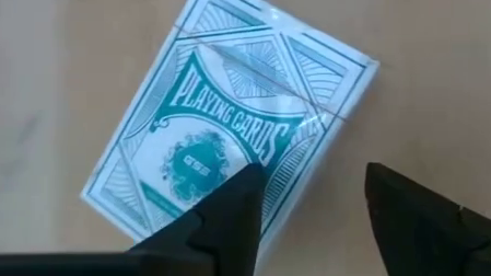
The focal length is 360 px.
The white-and-teal card pack lies ahead of the gripper tips, along the gripper axis, by 1.4 centimeters.
Compared with the jaws, the white-and-teal card pack is off to the left.
Viewed through the wrist-mounted camera, the white-and-teal card pack is displaced vertically from the gripper's boresight by 2.4 centimeters up.
